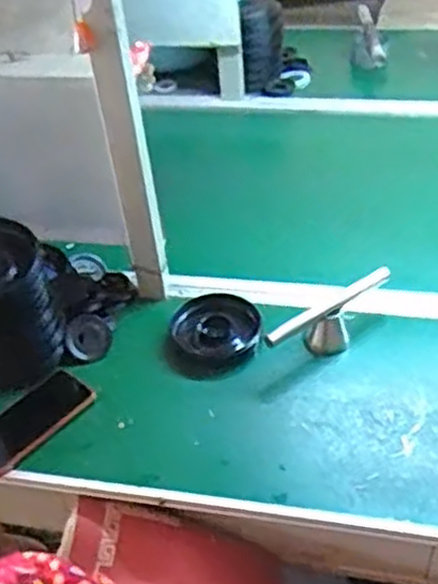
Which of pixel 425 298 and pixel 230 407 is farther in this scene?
pixel 425 298

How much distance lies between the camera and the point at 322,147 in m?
1.444

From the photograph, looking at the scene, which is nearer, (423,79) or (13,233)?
(13,233)

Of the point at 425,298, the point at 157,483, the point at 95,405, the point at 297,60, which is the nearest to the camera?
the point at 157,483

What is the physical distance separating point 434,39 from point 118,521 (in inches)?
50.50

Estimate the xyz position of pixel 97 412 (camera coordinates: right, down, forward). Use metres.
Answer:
(-0.153, 0.152, 0.947)

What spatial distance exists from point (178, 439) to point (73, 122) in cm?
42.5

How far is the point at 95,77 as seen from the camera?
0.929 m

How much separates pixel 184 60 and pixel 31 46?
64.5 cm

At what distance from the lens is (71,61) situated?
0.925 metres

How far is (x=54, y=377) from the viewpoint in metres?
0.982

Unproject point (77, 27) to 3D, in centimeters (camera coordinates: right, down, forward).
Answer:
(-16.0, -29.7, 87.4)

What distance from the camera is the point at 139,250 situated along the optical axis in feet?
3.513

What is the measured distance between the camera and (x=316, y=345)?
1003 millimetres

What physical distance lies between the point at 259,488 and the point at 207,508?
6.4cm

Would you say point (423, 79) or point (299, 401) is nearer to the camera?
point (299, 401)

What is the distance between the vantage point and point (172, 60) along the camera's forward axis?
1.575 m

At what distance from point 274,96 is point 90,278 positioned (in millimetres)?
633

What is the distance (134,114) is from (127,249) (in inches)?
7.98

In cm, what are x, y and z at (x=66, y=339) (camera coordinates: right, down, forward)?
(-20.3, 6.4, 100.5)

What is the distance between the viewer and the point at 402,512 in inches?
31.87

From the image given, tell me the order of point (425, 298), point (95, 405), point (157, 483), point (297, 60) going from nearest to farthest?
point (157, 483) < point (95, 405) < point (425, 298) < point (297, 60)

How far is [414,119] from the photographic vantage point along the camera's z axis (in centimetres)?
145.9
